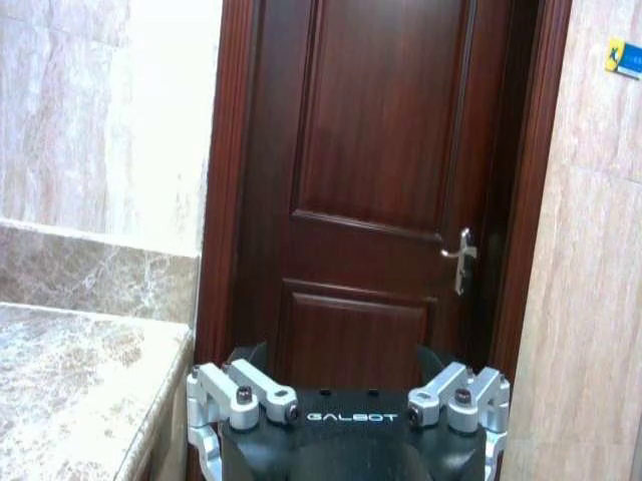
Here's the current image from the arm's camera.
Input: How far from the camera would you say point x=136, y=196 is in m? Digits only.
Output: 0.69
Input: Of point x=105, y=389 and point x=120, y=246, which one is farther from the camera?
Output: point x=120, y=246
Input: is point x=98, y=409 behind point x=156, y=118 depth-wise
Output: no
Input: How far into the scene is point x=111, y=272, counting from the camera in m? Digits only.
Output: 0.68
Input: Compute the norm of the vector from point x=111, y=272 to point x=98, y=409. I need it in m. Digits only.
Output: 0.30
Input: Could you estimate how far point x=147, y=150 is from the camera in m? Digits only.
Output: 0.69
